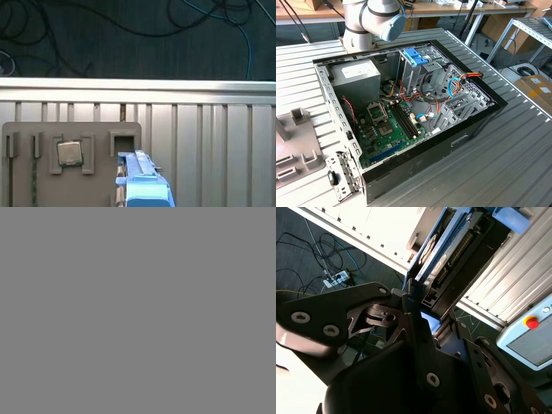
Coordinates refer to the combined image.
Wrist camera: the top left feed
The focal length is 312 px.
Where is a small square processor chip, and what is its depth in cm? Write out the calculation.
Position in the image: (69, 152)
Edges: (68, 140), (71, 166)
Size in pixels = √((71 - 68)² + (166 - 140)²) = 26 px
Actual size ≈ 3.7 cm
Depth = focal length · actual size / size in pixels = 312 · 3.7 / 26 = 44.4 cm
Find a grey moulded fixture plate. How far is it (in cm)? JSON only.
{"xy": [29, 142], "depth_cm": 45.7}
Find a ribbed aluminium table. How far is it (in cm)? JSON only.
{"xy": [264, 175], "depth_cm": 49.0}
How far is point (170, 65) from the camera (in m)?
1.35
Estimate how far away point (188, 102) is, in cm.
48.8
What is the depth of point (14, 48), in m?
1.32
